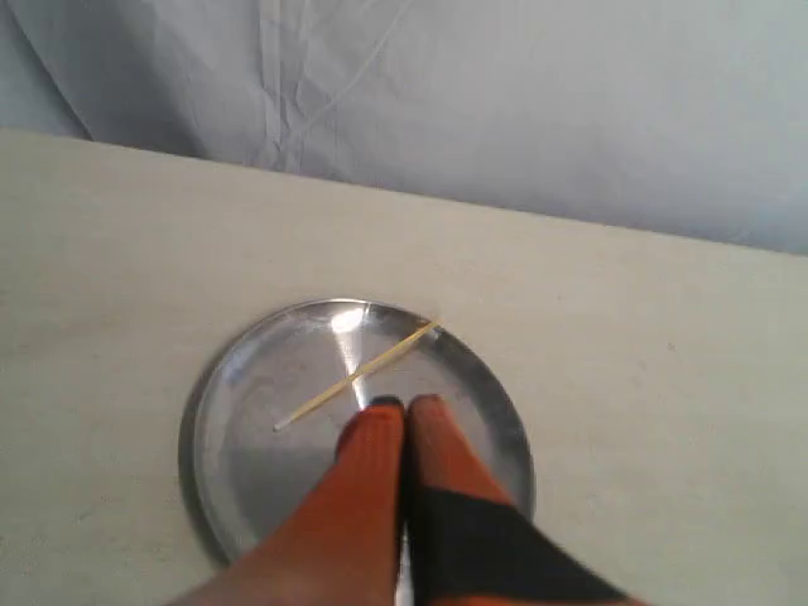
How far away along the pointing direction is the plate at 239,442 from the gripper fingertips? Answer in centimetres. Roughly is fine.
27 centimeters
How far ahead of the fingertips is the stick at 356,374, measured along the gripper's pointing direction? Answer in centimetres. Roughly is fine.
35 centimeters
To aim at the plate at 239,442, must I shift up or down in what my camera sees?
down
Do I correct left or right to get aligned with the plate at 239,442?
left
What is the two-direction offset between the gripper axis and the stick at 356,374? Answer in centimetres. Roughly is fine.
4 centimeters to the left / 19 centimeters down
